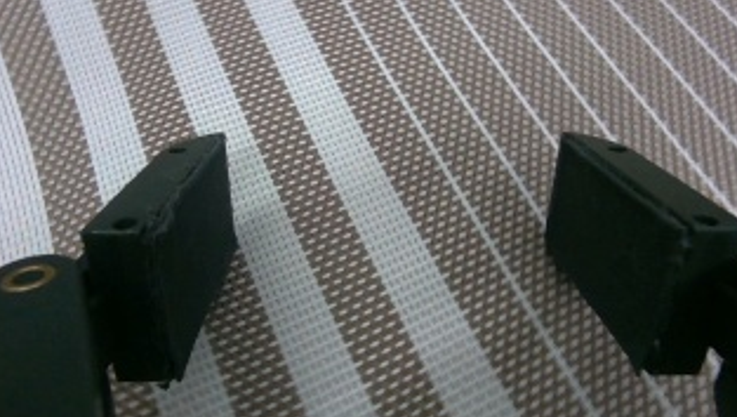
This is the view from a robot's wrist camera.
Checking: how far is point x=547, y=85 from the flat mat at x=382, y=109? Answer in a sentence.
The vector from point x=547, y=85 to the flat mat at x=382, y=109 has a length of 49 millimeters.

Between point x=582, y=286 and point x=578, y=24, which is nearer the lens? Answer in a sentence.
Of the two, point x=578, y=24 and point x=582, y=286, the one nearest the camera is point x=582, y=286.

How much distance separates the camera from the flat mat at x=382, y=109? Answer in a sentence.
The flat mat at x=382, y=109 appears at a camera distance of 142 millimeters.

Distance of point x=592, y=232 relative to point x=582, y=286? Answer in a sentence.
Going straight from point x=582, y=286 to point x=592, y=232 covers 11 millimeters.

Is it the case that point x=361, y=184 is closer to the camera than point x=620, y=415?
no

Camera distance of point x=618, y=130? Answer in a sentence.
In camera coordinates, point x=618, y=130 has a depth of 140 millimeters.

Given point x=547, y=85 and point x=592, y=232, return the one closer to the camera. Answer in a sentence.
In the depth comparison of point x=547, y=85 and point x=592, y=232, the closer one is point x=592, y=232.

